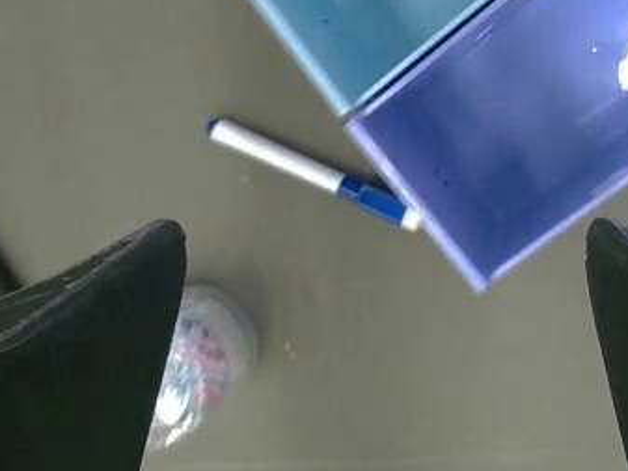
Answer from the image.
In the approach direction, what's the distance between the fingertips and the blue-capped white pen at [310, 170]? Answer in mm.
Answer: roughly 122mm
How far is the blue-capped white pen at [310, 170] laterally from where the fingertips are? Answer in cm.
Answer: left: 3.8cm
